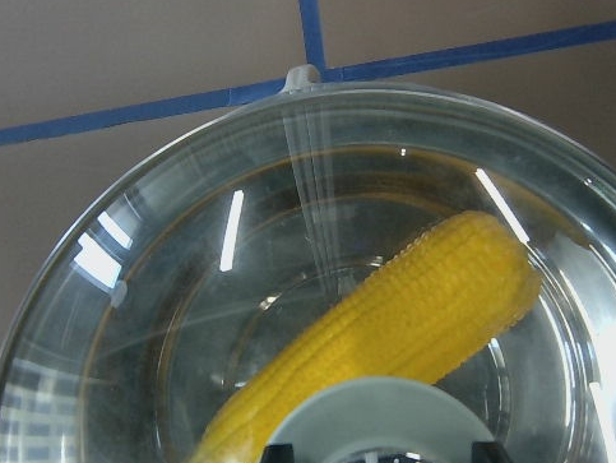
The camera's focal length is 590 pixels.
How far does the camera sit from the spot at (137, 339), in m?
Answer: 0.231
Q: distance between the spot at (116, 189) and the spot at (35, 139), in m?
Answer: 0.169
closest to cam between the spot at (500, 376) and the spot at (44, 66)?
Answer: spot at (500, 376)
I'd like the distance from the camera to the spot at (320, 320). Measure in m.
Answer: 0.244
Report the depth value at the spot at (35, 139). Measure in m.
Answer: 0.338
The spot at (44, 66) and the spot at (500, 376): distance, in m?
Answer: 0.294
